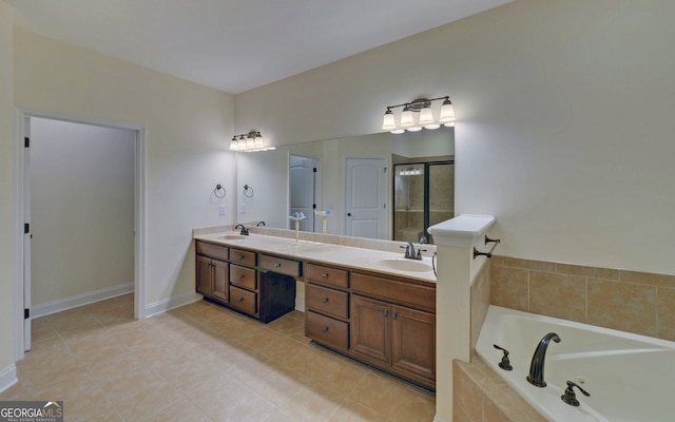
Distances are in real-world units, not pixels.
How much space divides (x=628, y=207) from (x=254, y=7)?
2773 millimetres

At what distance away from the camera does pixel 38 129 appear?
298 centimetres

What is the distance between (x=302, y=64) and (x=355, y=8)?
1004 millimetres

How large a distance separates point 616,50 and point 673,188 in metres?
0.86

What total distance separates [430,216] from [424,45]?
1.43 meters

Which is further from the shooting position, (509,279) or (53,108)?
(53,108)

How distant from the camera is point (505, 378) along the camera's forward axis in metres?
1.28

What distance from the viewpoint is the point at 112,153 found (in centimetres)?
357

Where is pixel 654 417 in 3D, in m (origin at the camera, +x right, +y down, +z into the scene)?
(1.54, 1.00, 1.31)

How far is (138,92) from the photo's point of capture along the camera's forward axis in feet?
9.50

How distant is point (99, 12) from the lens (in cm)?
203

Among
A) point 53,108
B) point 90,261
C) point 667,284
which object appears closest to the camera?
point 667,284

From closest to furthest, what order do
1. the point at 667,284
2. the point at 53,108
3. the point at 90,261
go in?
the point at 667,284 → the point at 53,108 → the point at 90,261

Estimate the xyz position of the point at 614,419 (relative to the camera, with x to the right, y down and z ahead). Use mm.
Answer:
(1371, 1031, 1338)

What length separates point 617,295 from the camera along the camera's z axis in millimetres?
1637

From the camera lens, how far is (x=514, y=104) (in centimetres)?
190

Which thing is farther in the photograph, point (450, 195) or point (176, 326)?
point (176, 326)

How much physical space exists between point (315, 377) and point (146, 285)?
2.20m

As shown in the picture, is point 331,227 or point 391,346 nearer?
point 391,346

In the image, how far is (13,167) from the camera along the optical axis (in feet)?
7.02

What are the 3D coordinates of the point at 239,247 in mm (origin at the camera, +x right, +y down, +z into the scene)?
(-1038, 387, 2875)

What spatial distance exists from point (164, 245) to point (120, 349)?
1119 mm

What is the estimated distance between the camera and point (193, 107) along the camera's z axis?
334 cm
